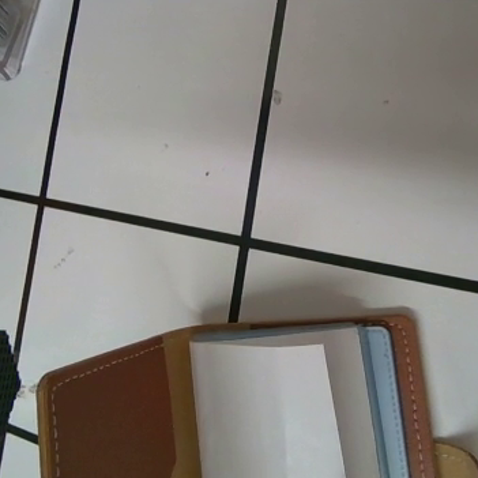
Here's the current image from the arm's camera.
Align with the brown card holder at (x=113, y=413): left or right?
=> left
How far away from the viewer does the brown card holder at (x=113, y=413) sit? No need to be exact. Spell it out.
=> six inches
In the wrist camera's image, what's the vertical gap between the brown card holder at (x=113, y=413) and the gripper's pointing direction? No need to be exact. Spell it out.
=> three inches down
